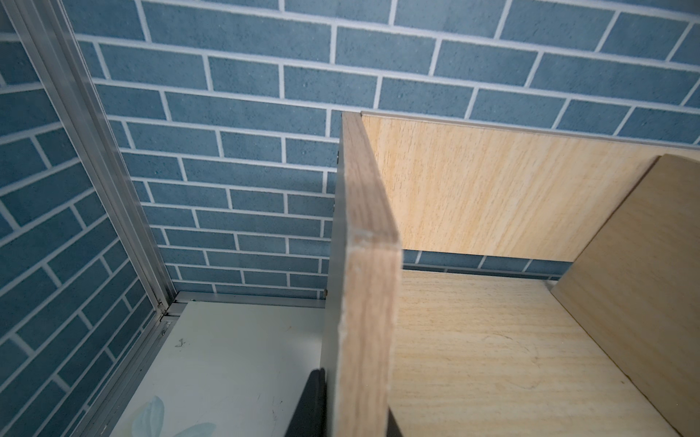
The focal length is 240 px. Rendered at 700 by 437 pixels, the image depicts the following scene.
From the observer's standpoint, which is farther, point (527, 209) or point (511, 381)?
point (527, 209)

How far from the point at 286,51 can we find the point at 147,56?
17.2cm

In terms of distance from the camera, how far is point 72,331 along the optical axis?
0.33m

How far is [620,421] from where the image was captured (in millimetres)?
148

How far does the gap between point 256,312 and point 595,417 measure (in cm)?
45.7

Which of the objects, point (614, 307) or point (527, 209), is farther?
point (527, 209)

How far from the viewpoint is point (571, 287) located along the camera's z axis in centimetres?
22.1

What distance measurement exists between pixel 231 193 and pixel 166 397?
292 millimetres

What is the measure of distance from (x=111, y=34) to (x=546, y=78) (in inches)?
20.94

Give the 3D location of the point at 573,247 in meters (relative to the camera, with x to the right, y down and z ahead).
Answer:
(0.214, 0.015, 0.227)

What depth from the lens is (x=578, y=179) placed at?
300 mm

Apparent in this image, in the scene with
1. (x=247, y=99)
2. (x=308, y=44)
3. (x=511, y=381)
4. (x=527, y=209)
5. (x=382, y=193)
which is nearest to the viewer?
(x=382, y=193)

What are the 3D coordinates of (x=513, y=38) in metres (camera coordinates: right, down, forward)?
(0.201, -0.212, 0.290)

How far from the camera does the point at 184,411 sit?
0.34m

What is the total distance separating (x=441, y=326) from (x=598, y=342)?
0.12 meters

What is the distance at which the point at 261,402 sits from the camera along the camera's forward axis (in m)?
0.35

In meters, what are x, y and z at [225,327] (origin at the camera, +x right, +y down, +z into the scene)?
(-0.213, 0.166, 0.443)

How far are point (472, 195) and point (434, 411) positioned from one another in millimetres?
213

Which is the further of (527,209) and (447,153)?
(447,153)

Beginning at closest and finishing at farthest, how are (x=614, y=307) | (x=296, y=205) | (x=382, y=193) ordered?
(x=382, y=193)
(x=614, y=307)
(x=296, y=205)

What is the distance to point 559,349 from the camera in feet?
0.62

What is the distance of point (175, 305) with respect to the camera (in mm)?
488

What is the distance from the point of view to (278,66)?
0.31 meters
